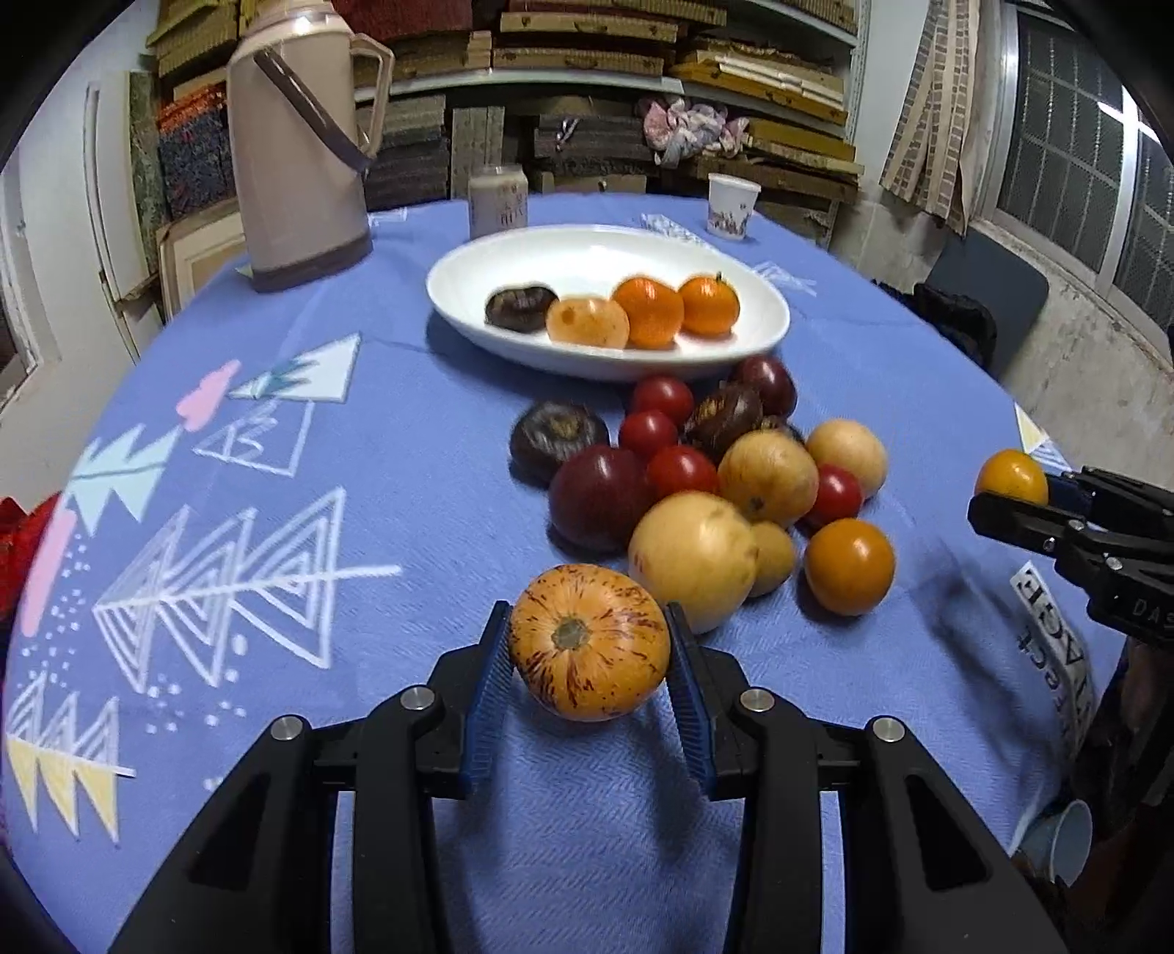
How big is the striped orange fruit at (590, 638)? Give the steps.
True size: about 3.6 cm
Opposite edges: (538, 698), (638, 584)
Size in the image = sqrt((638 - 538)^2 + (698 - 584)^2) = 152 px
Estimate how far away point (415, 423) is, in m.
0.22
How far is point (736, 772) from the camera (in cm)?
6.3
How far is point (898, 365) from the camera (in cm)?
31.7
